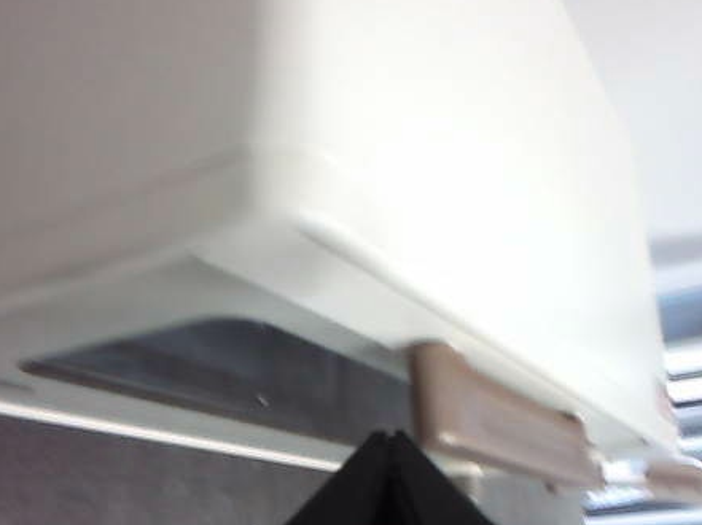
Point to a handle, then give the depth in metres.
x=495, y=422, 0.21 meters
